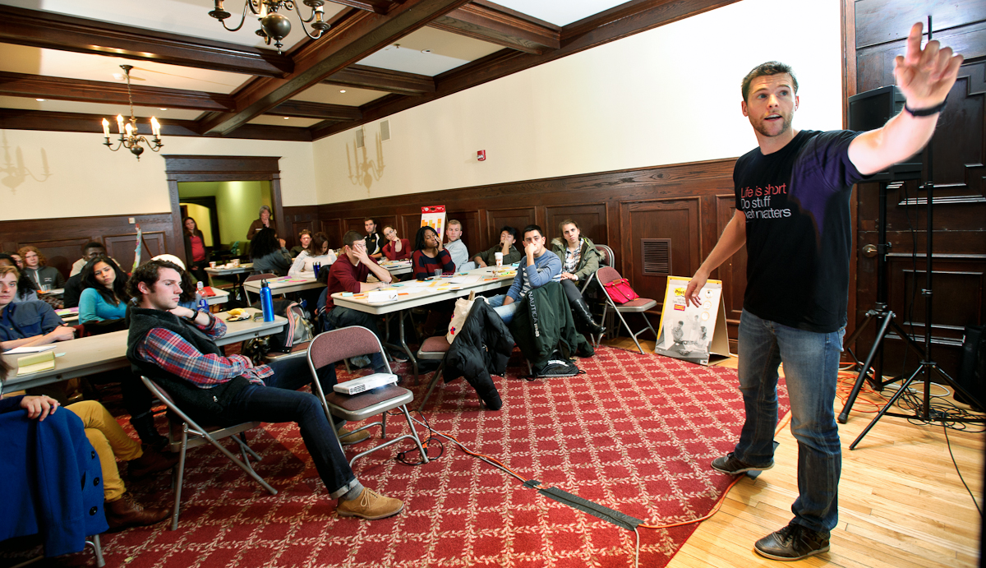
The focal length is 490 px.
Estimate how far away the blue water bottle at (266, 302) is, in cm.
332.0
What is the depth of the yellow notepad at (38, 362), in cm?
259.8
